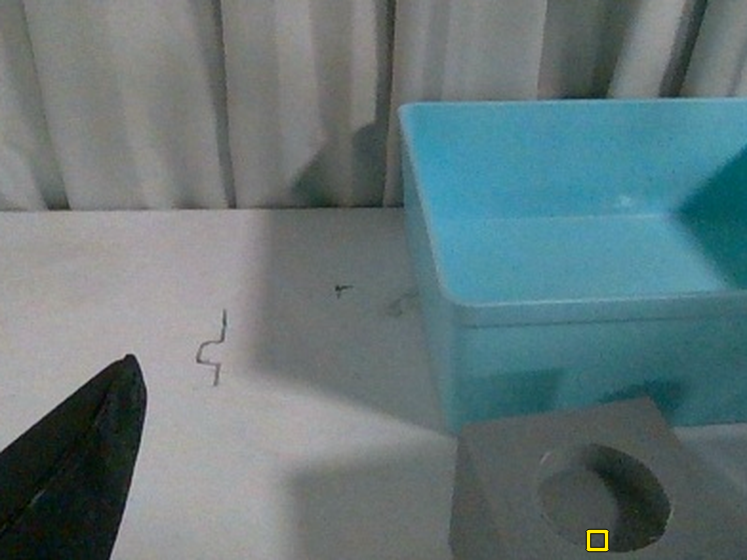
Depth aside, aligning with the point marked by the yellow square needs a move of 8 cm right and 19 cm down.
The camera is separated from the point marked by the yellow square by 29 cm.
